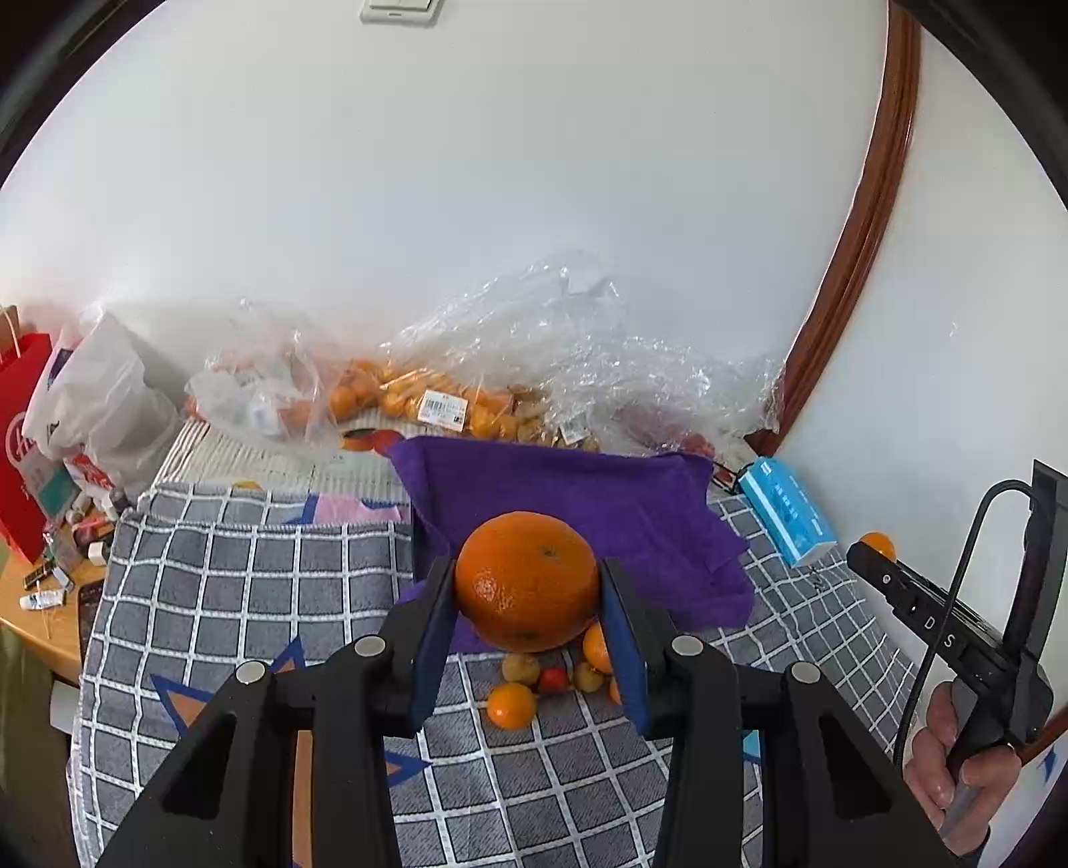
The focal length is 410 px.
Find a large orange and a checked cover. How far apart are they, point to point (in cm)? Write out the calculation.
Large orange: pixel (526, 583), depth ≈ 10.0 cm
Checked cover: pixel (268, 588), depth ≈ 26.6 cm
Difference across the image ≈ 21.4 cm
Depth difference = 26.6 − 10.0 = 16.6 cm
Distance = √(difference across the image² + depth difference²) = √(21.4² + 16.6²) = 27.1 cm
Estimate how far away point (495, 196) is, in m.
0.411
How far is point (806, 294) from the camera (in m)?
0.580
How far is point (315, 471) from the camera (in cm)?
37.1
